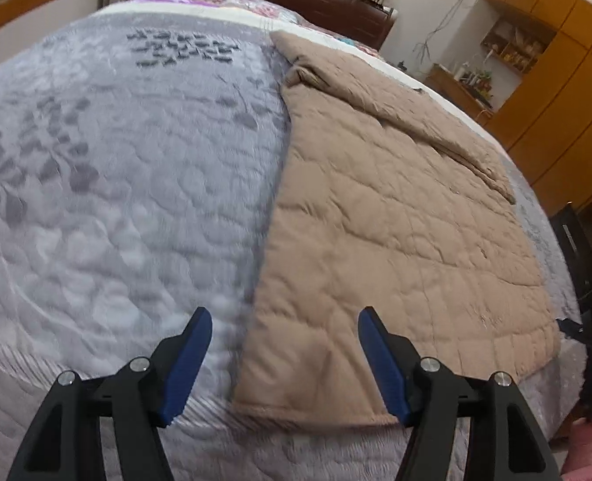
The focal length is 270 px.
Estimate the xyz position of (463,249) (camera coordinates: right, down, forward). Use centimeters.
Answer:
(16.9, 0.9, 23.5)

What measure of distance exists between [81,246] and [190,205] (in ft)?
0.274

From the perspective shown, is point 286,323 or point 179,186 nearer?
point 286,323

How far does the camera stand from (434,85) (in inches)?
93.46

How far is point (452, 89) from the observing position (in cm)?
213.1

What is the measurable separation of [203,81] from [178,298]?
274mm

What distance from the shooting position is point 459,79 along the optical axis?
2.153m

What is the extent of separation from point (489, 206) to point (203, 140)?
0.398 m

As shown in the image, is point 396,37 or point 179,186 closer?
point 179,186

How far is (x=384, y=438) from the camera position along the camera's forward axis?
13.3 centimetres

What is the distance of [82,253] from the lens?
0.428ft

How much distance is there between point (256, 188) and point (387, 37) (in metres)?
3.081

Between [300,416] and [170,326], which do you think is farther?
[170,326]

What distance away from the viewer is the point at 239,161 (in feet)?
0.709

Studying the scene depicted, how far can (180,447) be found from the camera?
0.096 meters

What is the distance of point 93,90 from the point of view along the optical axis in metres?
0.210

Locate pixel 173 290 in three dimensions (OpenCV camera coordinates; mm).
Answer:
(-71, 29, 144)
